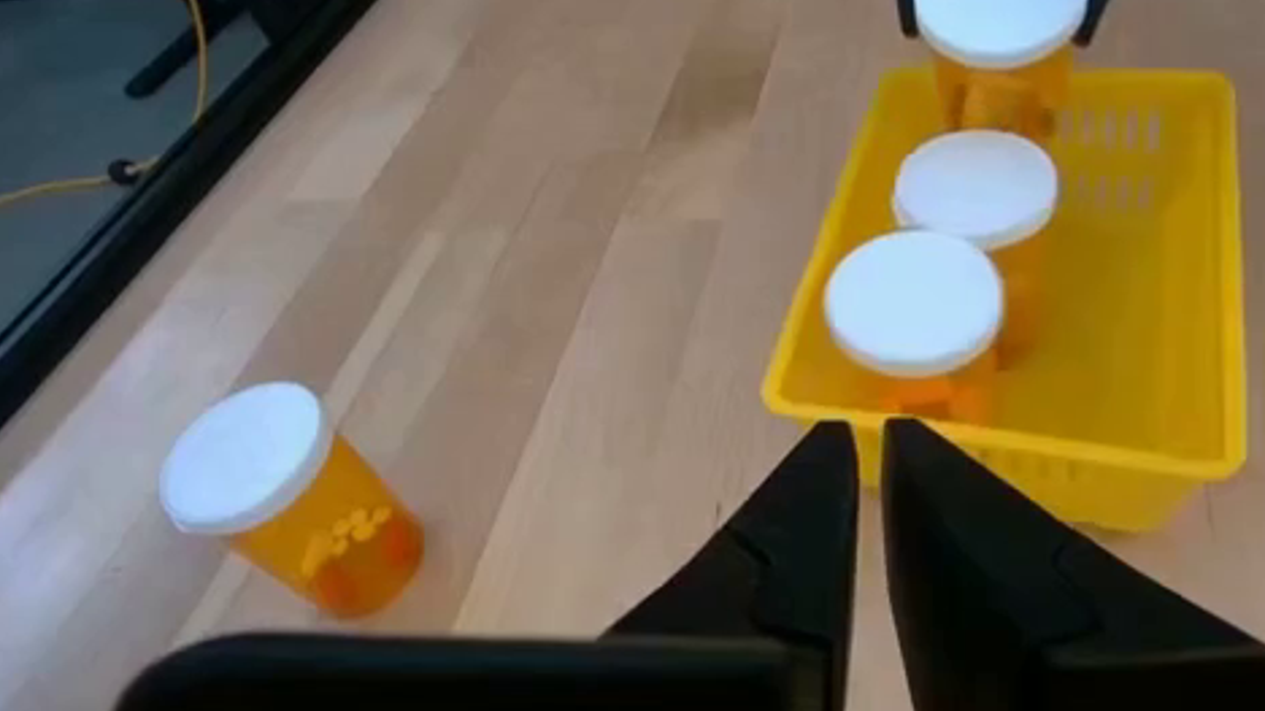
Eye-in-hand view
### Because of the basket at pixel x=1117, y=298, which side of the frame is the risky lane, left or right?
right

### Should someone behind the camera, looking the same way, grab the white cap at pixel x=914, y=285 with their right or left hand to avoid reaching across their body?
right

